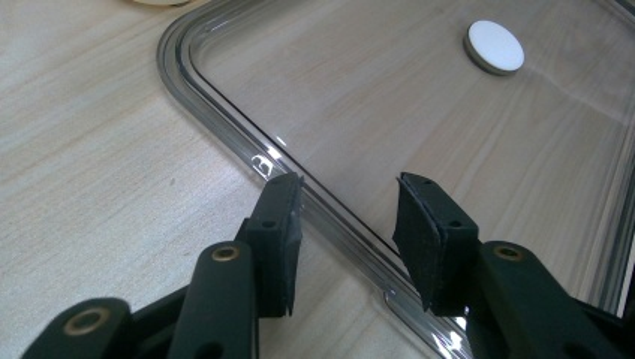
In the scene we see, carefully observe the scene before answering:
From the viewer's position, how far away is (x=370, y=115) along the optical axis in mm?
145

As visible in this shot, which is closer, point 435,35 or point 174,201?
point 174,201

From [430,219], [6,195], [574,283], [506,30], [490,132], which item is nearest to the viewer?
[430,219]

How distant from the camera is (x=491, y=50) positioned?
180 millimetres

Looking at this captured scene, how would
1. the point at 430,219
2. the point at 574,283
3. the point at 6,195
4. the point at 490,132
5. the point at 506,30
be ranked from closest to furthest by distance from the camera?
the point at 430,219 → the point at 6,195 → the point at 574,283 → the point at 490,132 → the point at 506,30

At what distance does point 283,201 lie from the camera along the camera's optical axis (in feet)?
0.252

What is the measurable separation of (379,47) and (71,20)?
132 mm

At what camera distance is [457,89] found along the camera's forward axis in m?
0.168

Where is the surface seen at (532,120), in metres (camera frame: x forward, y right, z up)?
(0.175, 0.116, 0.032)

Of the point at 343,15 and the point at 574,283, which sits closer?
the point at 574,283

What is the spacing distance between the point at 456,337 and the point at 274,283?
0.067 metres

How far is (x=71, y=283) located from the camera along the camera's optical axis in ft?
0.299

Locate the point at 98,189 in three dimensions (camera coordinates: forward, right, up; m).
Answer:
(0.102, -0.070, -0.003)

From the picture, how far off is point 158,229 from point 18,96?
65 mm

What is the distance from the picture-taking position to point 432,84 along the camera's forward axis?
0.539 ft

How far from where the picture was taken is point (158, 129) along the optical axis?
11.5 cm

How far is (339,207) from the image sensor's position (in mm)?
123

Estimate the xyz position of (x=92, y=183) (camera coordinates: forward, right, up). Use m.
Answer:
(0.103, -0.072, -0.001)

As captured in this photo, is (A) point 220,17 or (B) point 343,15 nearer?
(A) point 220,17

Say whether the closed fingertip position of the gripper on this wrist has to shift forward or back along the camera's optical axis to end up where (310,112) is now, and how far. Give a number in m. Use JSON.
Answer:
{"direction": "forward", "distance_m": 0.023}

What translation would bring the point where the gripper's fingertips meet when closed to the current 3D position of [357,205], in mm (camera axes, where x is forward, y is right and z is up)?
(12, 6, -2)

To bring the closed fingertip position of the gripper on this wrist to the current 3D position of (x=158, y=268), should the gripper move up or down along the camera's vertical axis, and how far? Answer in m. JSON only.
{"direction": "down", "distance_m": 0.020}

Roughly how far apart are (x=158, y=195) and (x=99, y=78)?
5.0 cm

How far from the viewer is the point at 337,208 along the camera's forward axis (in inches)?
4.81

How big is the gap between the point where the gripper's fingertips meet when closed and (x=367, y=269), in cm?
2.6

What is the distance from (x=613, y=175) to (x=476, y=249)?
0.542 feet
